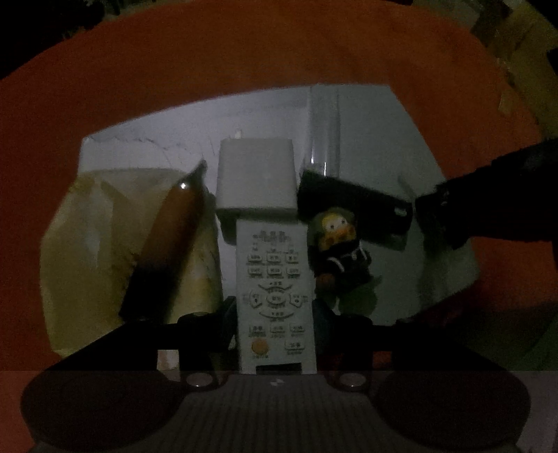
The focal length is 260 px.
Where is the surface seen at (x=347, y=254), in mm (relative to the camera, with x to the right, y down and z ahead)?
(50, 14, 176)

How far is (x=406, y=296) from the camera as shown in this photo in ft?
0.663

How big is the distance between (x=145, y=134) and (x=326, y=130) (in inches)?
7.44

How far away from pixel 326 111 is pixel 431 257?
18.7 centimetres

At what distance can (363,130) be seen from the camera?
0.255 m

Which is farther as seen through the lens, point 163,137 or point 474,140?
point 474,140

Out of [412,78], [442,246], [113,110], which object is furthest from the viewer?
[412,78]

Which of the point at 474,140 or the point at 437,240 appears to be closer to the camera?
the point at 437,240

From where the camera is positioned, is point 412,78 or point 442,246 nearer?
point 442,246

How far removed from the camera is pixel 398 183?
24.0cm

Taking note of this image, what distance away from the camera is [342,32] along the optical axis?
1.199ft

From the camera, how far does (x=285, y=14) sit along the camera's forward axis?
1.224 ft

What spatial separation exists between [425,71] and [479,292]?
1.316 feet

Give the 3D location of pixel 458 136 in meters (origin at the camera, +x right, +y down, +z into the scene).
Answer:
(0.287, -0.156, 0.309)

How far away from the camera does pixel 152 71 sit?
29.9 cm

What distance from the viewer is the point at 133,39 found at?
13.00 inches

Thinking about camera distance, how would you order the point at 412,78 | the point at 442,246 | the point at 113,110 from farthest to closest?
the point at 412,78 → the point at 113,110 → the point at 442,246

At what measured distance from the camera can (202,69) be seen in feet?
0.992

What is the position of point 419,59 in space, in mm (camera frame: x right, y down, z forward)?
(288, -354, 368)

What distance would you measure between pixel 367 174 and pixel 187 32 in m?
0.408

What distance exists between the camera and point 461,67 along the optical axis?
391 millimetres

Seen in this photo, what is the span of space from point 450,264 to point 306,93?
0.243m

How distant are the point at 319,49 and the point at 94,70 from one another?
39.7cm
